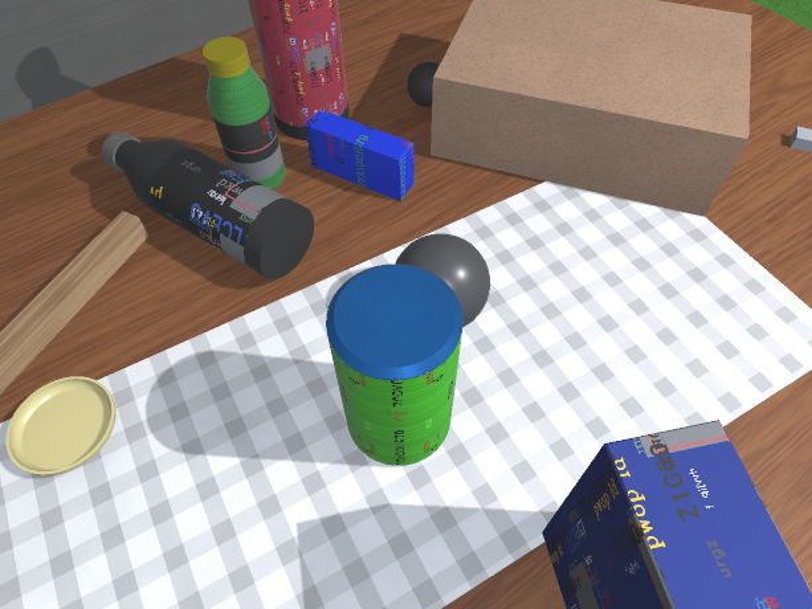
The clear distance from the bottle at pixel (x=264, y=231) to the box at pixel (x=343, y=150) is 6.4 cm.
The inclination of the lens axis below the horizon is 56 degrees.
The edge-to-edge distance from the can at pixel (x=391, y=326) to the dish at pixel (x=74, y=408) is 14.6 cm.
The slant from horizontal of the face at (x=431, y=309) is 0 degrees.
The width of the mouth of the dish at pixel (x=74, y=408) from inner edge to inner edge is 6.1 cm.
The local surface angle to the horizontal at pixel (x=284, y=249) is 90 degrees.
